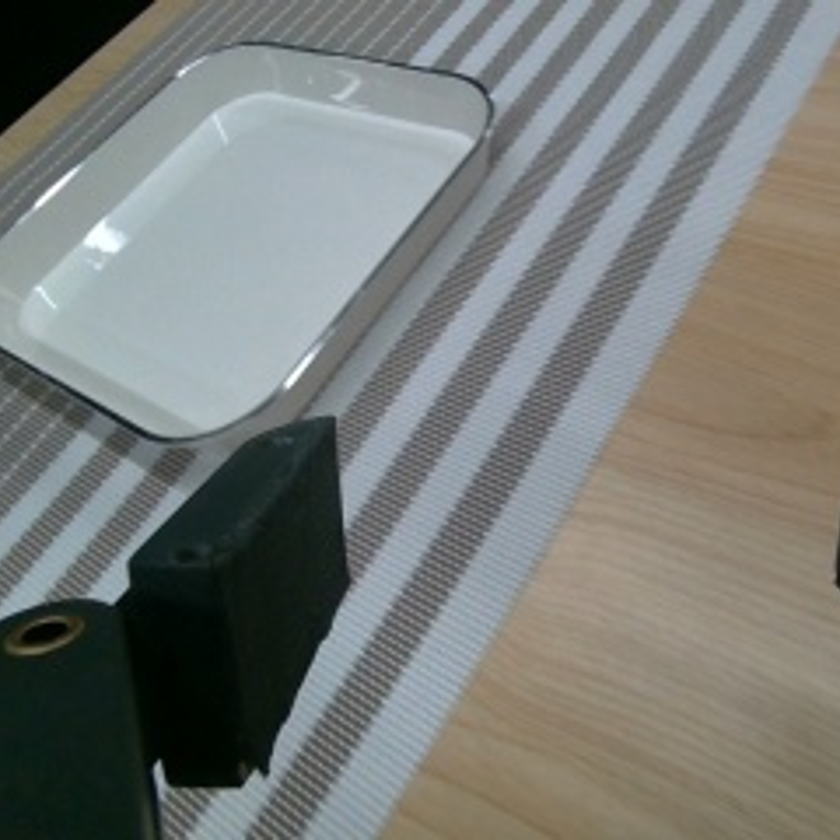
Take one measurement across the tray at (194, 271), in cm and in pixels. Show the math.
Actual span: about 15.3 cm
Edge pixels: (88, 402), (354, 59)
Span in pixels = sqrt((354 - 88)^2 + (402 - 59)^2) = 434 px
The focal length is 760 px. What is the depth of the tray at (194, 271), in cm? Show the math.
Depth = focal length * actual span / span in pixels = 760 * 15.3 / 434 = 26.8 cm
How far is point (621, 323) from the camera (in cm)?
20.3
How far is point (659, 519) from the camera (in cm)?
17.1
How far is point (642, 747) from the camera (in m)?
0.15
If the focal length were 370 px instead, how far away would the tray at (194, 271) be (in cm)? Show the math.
Depth = focal length * actual span / span in pixels = 370 * 15.3 / 434 = 13.0 cm
